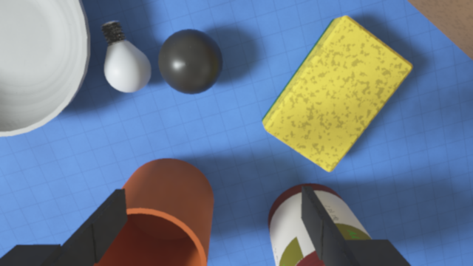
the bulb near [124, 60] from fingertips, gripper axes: 6.1 cm to the left, 6.6 cm up, 7.4 cm forward
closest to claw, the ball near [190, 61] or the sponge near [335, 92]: the ball
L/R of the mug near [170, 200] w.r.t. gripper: left
